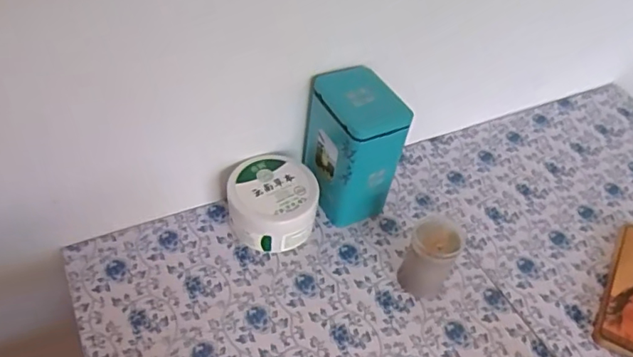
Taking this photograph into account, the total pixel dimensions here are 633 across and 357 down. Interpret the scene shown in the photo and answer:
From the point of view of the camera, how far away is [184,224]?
562mm

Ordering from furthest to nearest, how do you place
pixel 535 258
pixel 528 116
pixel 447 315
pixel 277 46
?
pixel 528 116, pixel 535 258, pixel 447 315, pixel 277 46

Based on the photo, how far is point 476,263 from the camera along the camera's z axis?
57.5cm

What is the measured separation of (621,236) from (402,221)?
0.796 feet

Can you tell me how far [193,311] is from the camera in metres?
0.50

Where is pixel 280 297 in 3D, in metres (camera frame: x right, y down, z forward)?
(-0.036, 0.116, 0.519)

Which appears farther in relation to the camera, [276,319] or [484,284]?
[484,284]

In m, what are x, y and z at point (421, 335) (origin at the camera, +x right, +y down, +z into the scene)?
(0.097, 0.148, 0.510)

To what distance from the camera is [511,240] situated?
1.990 feet

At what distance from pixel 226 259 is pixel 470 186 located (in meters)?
0.30

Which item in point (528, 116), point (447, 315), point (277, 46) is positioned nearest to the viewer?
point (277, 46)

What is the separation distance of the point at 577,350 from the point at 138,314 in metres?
0.41

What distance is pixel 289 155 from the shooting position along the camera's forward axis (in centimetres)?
57.6

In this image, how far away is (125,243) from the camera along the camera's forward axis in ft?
1.76

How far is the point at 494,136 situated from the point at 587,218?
15.3cm

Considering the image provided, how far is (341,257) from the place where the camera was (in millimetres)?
559

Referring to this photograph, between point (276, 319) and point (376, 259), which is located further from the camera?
point (376, 259)

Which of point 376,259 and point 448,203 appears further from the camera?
point 448,203

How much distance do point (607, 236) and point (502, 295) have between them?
0.16m

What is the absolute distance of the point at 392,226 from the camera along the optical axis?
0.60 m

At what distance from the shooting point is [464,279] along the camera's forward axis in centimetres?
56.0

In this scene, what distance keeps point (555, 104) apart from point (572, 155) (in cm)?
10.5

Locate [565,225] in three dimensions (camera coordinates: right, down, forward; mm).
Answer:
(277, 54, 629)
